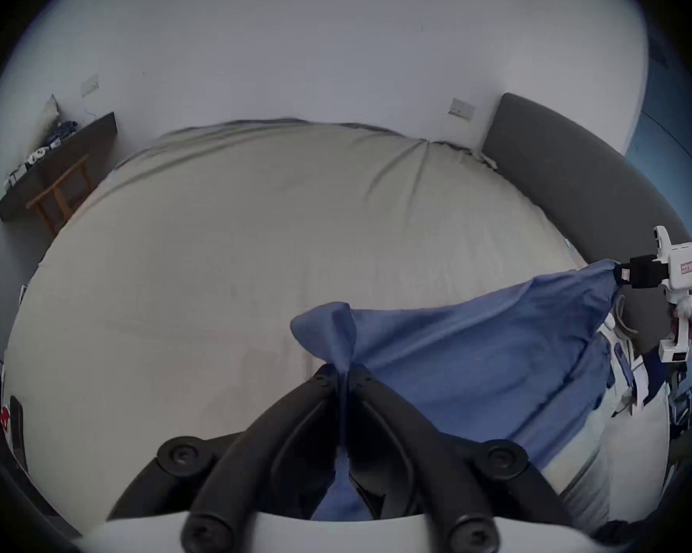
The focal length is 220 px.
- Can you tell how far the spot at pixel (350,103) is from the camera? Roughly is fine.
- It's 36 in away.
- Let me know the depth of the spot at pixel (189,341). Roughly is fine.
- I'd say 10 in.
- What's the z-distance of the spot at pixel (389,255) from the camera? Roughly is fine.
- 16 in.
